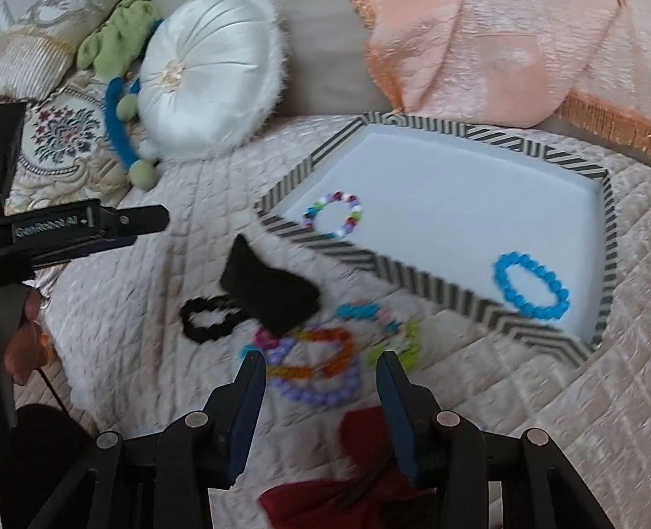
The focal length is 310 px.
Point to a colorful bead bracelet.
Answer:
[336,213]

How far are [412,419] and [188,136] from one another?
587mm

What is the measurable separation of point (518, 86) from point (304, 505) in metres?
0.500

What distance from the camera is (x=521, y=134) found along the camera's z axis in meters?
0.361

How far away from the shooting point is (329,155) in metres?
0.375

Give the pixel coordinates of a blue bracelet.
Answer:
(532, 291)

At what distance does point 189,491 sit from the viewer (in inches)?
1.83

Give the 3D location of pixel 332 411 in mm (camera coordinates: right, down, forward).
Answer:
(5, 99, 192)

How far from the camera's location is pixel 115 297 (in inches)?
13.76

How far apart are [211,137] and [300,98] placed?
0.210 meters

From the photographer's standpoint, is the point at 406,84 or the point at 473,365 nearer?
the point at 473,365

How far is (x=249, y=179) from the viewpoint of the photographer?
1.450ft

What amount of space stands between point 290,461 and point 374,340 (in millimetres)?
106

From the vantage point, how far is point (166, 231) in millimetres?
410

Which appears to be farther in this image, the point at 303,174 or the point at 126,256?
the point at 126,256

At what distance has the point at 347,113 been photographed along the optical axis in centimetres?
55.9

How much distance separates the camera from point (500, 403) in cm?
16.5

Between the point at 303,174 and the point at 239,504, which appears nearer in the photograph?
the point at 239,504

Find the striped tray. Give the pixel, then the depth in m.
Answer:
(413,279), 0.222 m

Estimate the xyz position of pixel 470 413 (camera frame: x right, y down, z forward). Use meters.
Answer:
(0.094, 0.094, 0.168)
